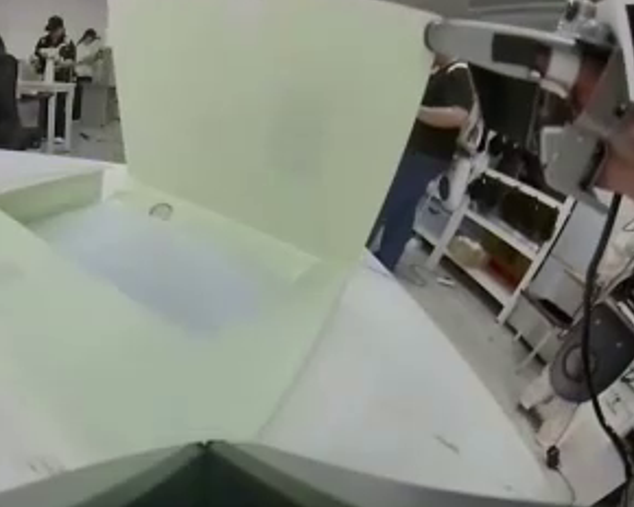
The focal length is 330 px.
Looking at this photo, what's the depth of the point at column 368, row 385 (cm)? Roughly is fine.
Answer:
26 centimetres
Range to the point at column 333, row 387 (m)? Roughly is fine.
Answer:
0.24 metres
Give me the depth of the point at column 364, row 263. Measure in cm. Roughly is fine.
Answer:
50 centimetres
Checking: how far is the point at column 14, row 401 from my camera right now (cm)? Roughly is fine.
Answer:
11 centimetres
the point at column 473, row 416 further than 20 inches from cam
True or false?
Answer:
false
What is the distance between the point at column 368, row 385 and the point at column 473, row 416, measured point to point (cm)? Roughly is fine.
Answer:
11 centimetres
